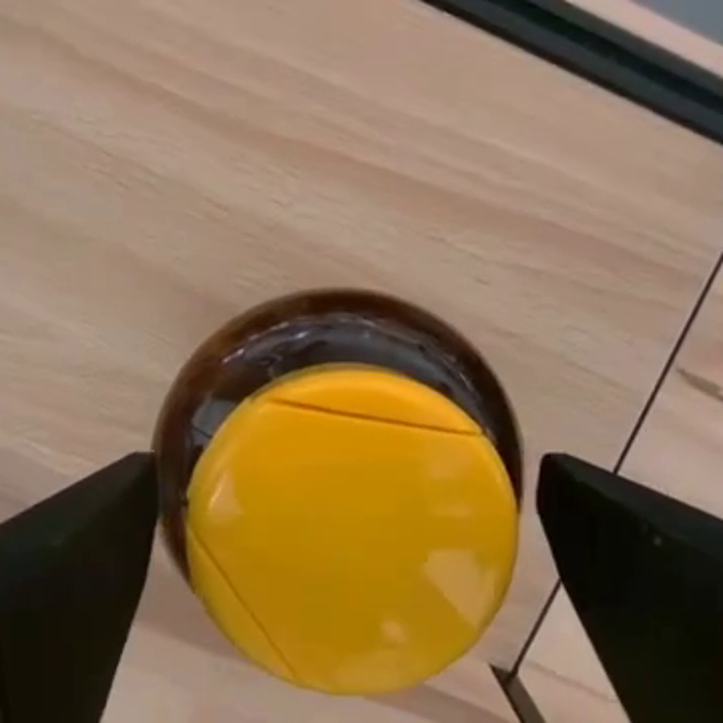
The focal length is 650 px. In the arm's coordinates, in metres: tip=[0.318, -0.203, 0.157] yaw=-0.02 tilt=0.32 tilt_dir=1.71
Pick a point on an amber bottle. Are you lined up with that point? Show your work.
Amber bottle: pixel (340, 501)
Spot straight below the gripper: (356, 476)
Offset right in the image ~ -0.003 m
Offset up in the image ~ 0.001 m
Image right, in the arm's axes = (cos(yaw), sin(yaw)) = (cos(-0.02), sin(-0.02)) = (1.000, -0.020)
Image up, in the arm's axes = (-sin(yaw), cos(yaw)) = (0.020, 1.000)
Move = offset right * image right + offset up * image up = -0.003 * (1.000, -0.020) + 0.001 * (0.020, 1.000) = (-0.003, 0.001) m
New position = tip + move = (0.318, -0.203) + (-0.003, 0.001) = (0.315, -0.202) m
Length of the move = sqrt((-0.003)**2 + 0.001**2) = 0.003 m
Lined up (within 0.02 m)? 0.003 < 0.02, so yes
